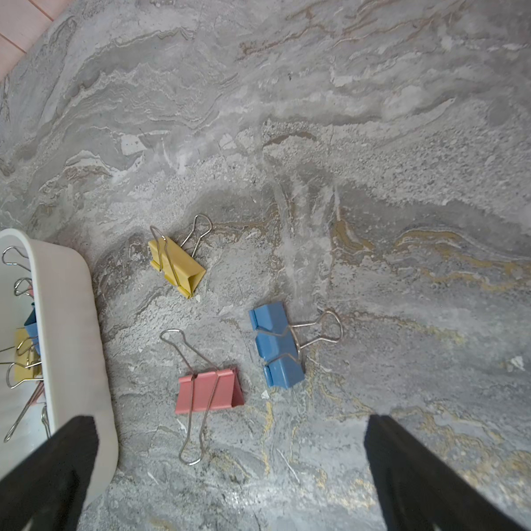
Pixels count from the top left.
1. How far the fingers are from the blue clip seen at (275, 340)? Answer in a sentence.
The distance separating the blue clip seen at (275, 340) from the fingertips is 10.4 centimetres.
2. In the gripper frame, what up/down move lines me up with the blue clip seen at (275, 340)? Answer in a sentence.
The up/down offset of the blue clip seen at (275, 340) from the tool axis, in the gripper frame, is 4.2 centimetres down.
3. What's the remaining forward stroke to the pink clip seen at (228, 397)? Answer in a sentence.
Measured along the approach axis, the fingertips are short of the pink clip seen at (228, 397) by 8.8 centimetres.
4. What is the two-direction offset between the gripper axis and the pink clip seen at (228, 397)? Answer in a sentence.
Aligning the claw with the pink clip seen at (228, 397) in the gripper's own frame takes 0.5 centimetres to the left and 8.9 centimetres down.
